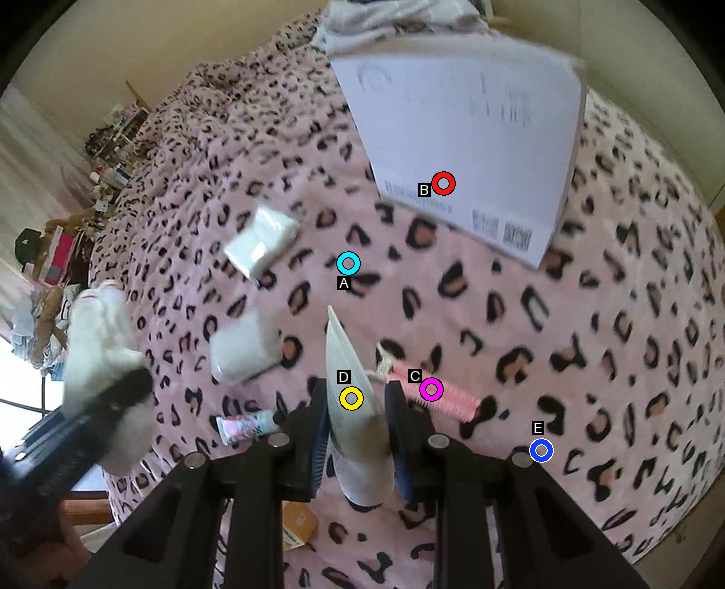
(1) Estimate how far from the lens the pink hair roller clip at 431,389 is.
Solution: 22.1 cm
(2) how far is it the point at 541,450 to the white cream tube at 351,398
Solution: 21.1 cm
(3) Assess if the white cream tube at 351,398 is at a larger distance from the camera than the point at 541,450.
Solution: No
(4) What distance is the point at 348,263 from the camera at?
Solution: 30.1 cm
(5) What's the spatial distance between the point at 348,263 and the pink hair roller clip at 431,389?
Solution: 15.9 cm
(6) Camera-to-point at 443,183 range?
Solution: 22.0 cm
